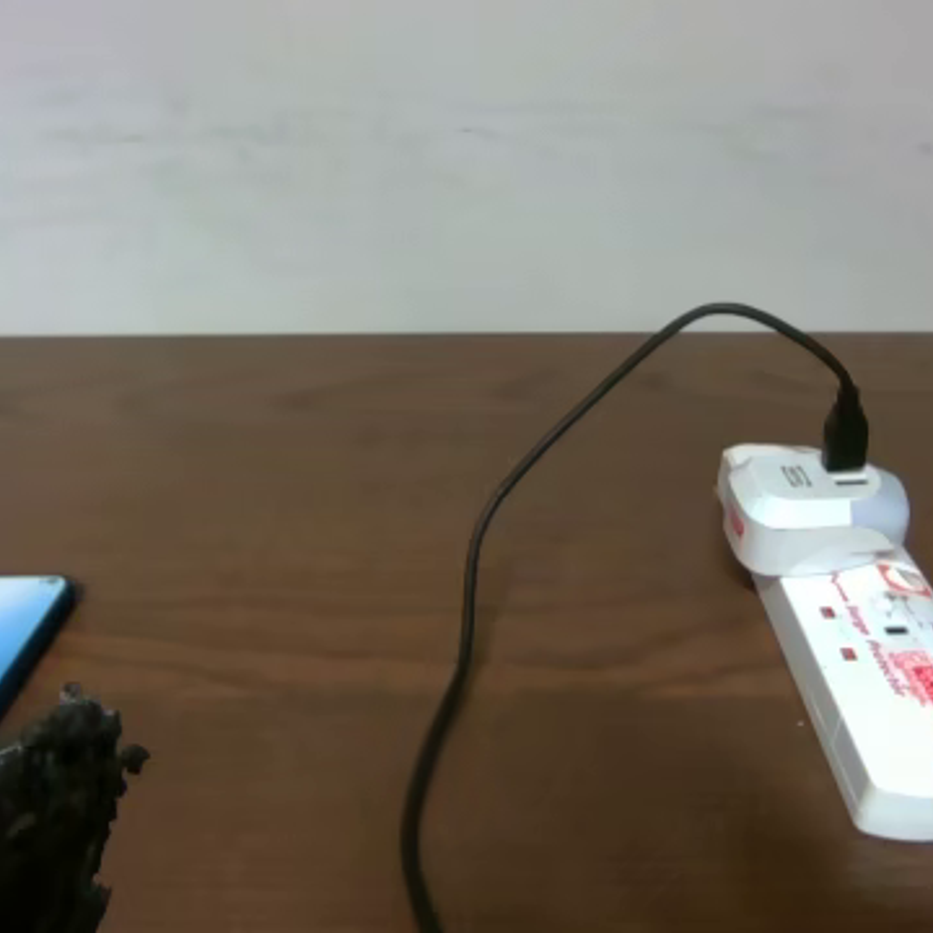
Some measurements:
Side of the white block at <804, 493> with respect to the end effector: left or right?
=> right
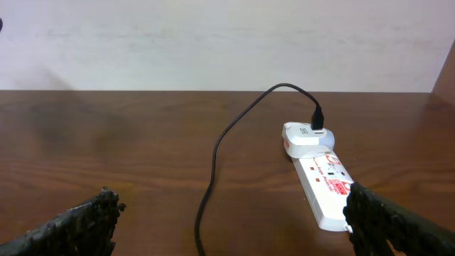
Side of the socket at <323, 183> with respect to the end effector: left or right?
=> right
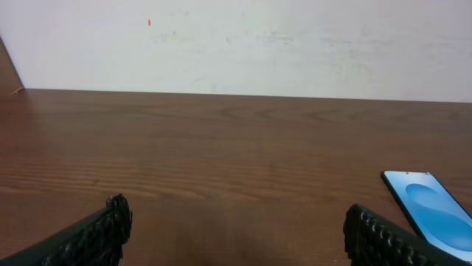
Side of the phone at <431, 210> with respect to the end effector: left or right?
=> right
